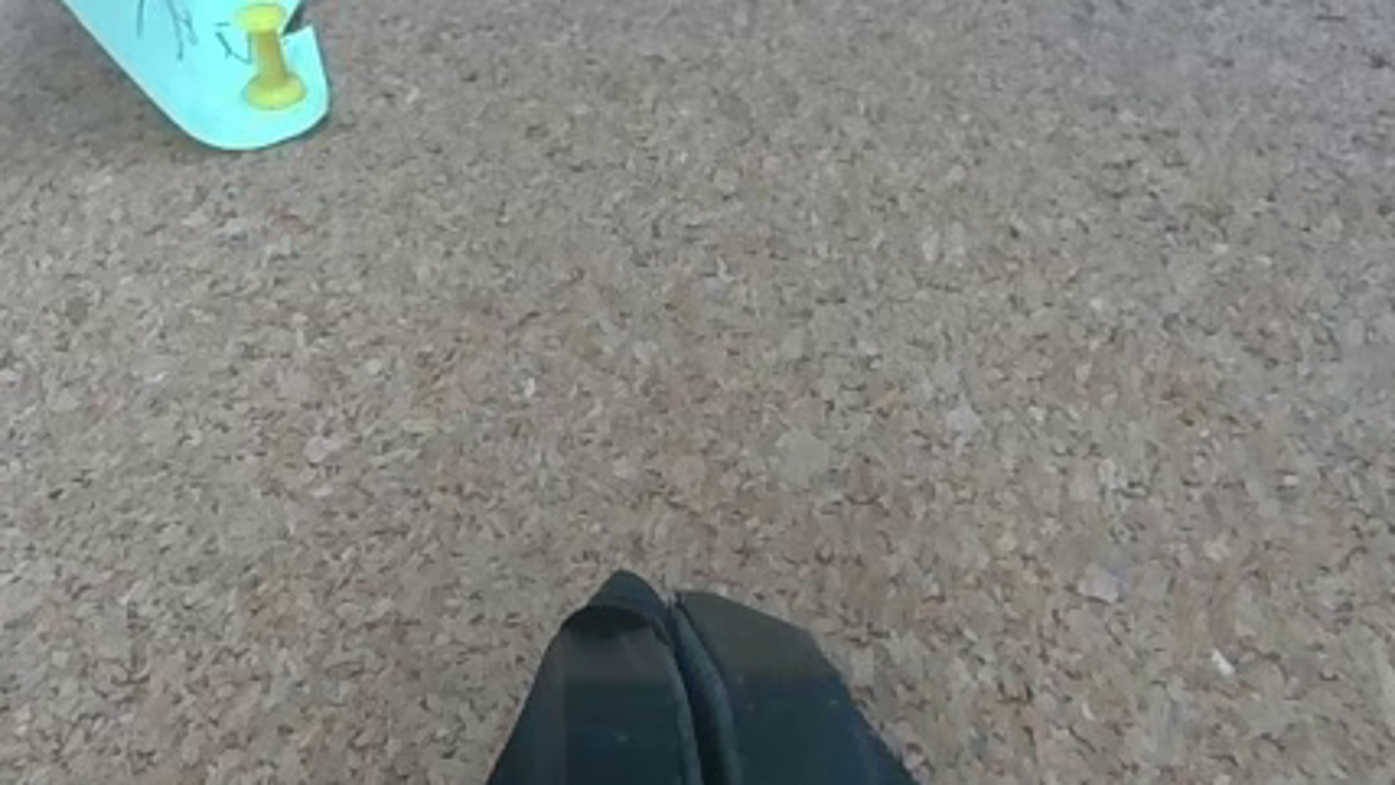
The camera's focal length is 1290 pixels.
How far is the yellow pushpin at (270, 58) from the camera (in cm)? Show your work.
Actual span ≈ 1.4 cm
Edge pixels: (264, 6), (277, 109)
Apparent span = √((277 - 264)² + (109 - 6)²) = 104 px
Depth = focal length · actual span / apparent span = 1290 · 1.4 / 104 = 17.4 cm
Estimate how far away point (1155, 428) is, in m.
0.122
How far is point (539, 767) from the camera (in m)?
0.077
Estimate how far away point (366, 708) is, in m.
0.108
